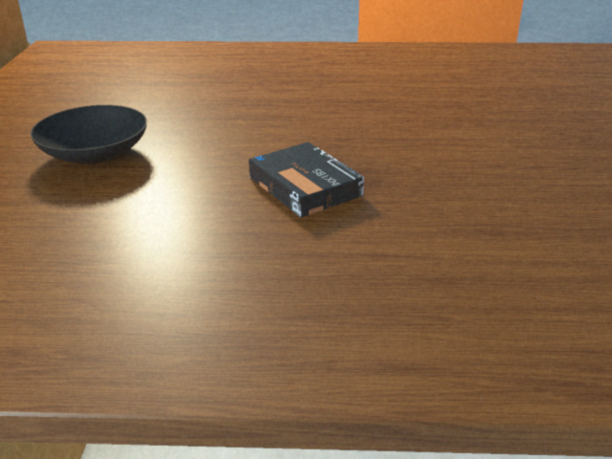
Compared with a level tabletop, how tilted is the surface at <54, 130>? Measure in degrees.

47

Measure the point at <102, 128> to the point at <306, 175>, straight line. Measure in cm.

28.9

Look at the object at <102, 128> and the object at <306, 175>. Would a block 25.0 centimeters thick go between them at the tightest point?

no

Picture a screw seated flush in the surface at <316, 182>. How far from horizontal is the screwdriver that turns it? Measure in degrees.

90

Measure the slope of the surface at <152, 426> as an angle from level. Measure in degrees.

90

